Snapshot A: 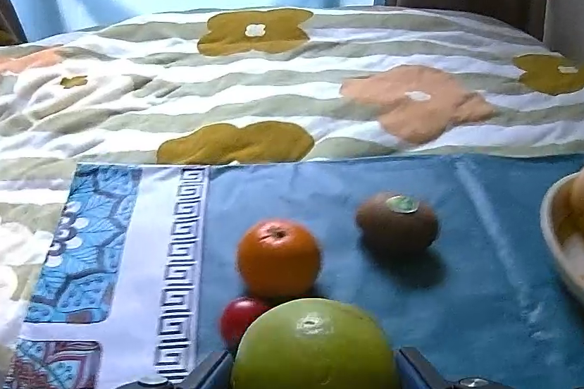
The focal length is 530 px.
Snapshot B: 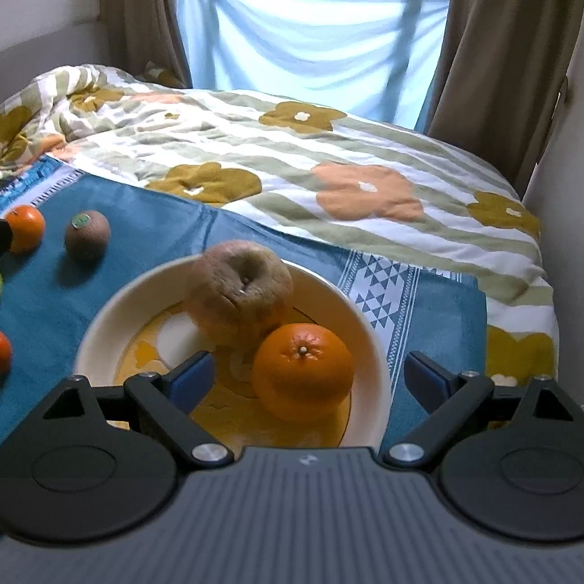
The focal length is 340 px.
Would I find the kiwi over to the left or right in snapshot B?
Left
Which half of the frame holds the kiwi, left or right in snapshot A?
Right
